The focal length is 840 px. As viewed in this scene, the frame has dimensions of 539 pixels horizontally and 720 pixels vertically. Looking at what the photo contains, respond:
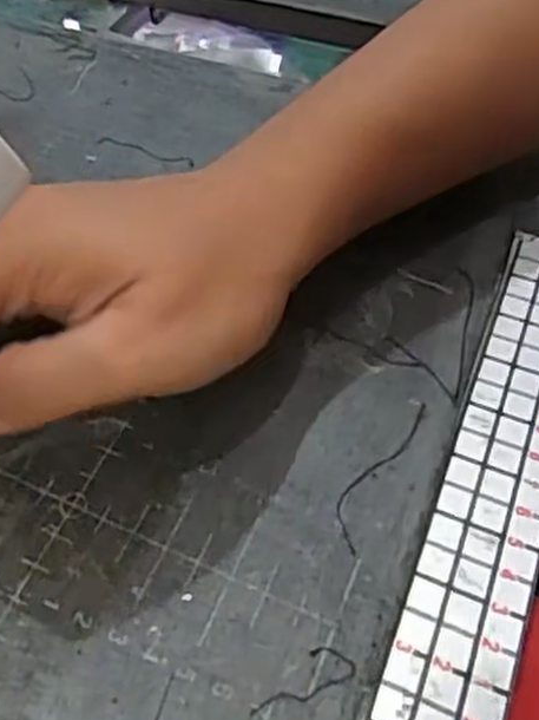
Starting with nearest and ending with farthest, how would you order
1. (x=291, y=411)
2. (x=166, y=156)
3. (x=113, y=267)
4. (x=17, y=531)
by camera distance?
(x=113, y=267)
(x=17, y=531)
(x=291, y=411)
(x=166, y=156)

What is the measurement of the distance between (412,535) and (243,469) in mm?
51

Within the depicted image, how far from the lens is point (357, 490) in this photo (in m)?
0.253

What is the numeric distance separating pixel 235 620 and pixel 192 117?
0.216m

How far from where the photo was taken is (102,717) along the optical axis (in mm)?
214

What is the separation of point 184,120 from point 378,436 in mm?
171

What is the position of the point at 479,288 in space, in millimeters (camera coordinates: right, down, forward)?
(73, -26, 299)

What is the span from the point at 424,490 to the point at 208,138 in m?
0.177

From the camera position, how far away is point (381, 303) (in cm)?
29.6

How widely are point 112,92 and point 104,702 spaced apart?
0.258 metres

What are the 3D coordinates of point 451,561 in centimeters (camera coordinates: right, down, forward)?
(4.8, 5.3, 24.1)

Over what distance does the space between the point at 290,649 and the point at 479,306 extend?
13.3 centimetres

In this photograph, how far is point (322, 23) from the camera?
41.1 cm

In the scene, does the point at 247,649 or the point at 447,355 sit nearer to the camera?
the point at 247,649

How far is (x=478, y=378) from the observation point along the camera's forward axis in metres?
0.278

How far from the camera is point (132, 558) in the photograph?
9.39 inches

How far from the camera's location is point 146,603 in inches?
9.10

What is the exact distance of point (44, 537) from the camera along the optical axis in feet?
0.791

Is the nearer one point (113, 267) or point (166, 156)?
point (113, 267)

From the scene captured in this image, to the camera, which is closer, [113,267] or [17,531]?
[113,267]

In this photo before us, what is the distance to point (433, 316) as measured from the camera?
29.2 cm

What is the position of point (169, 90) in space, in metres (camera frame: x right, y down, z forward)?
(-0.046, -0.124, 0.370)

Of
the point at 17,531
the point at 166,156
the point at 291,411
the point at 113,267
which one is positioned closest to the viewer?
the point at 113,267
